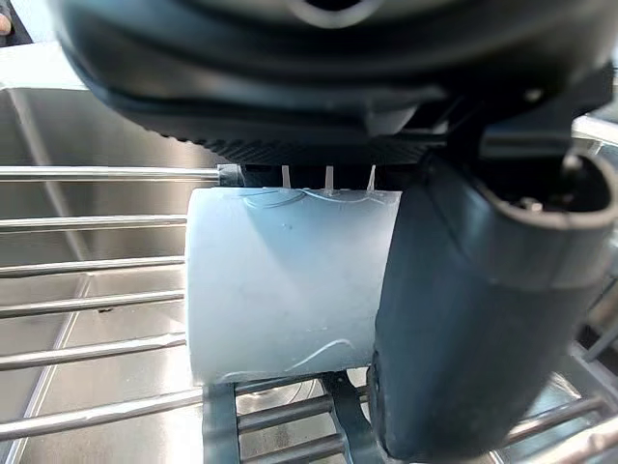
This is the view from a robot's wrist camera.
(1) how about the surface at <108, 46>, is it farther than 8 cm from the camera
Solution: No.
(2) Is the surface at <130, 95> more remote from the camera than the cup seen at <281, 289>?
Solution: No.
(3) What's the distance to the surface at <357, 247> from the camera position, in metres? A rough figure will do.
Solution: About 0.08 m.
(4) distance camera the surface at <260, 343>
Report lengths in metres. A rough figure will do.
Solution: About 0.08 m.
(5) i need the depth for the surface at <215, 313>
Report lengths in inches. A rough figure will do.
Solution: About 3 in.
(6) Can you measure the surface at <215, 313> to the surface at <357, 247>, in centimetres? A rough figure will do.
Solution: About 4 cm.
